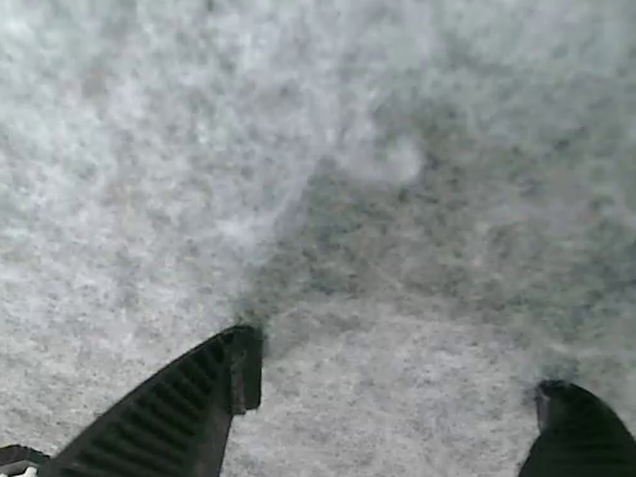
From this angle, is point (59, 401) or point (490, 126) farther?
point (59, 401)

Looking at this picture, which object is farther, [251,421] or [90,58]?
[251,421]

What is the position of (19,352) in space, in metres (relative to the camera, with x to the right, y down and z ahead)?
(-0.072, 0.027, 0.136)

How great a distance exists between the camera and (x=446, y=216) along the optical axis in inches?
3.99

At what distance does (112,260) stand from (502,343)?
80mm

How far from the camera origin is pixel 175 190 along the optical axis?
0.338 feet

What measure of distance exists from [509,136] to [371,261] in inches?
1.32

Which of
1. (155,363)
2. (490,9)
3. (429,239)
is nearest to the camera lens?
(490,9)

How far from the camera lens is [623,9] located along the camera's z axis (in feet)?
0.26

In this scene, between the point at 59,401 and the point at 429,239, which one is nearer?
the point at 429,239

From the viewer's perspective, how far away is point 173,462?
8.6 cm

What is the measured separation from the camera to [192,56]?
0.09 meters

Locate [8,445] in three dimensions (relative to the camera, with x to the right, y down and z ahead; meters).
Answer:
(-0.094, 0.063, 0.172)

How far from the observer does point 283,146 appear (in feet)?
0.31

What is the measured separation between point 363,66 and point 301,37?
0.01m

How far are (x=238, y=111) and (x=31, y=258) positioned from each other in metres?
0.06

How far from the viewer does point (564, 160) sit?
0.304 ft

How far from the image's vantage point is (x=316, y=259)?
0.11 meters

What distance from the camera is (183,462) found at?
8.7 cm

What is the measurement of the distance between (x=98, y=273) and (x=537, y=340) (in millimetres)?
90

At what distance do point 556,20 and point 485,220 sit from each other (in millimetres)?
34

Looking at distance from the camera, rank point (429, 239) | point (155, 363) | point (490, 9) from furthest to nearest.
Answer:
point (155, 363), point (429, 239), point (490, 9)

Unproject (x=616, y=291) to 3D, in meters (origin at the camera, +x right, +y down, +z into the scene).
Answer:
(0.053, 0.009, 0.108)
